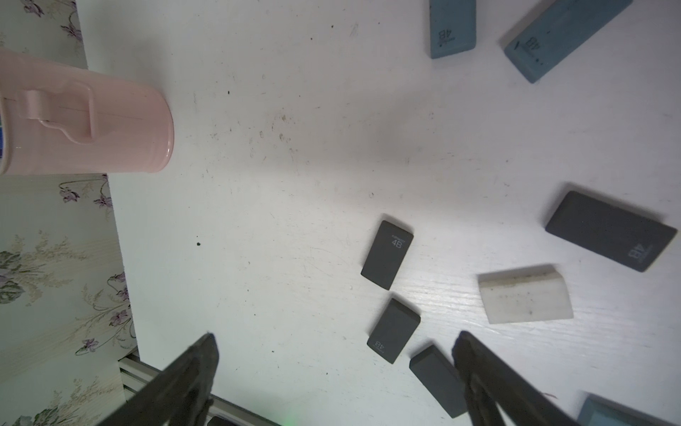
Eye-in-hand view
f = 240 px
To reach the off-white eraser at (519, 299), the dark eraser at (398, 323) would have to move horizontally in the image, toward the right.
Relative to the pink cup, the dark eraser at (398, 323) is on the right in the image.
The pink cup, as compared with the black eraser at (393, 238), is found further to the left in the image.
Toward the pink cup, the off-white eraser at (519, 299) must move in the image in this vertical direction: up.
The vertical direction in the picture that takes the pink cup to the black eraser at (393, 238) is down.
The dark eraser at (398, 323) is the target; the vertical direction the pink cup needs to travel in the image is down.
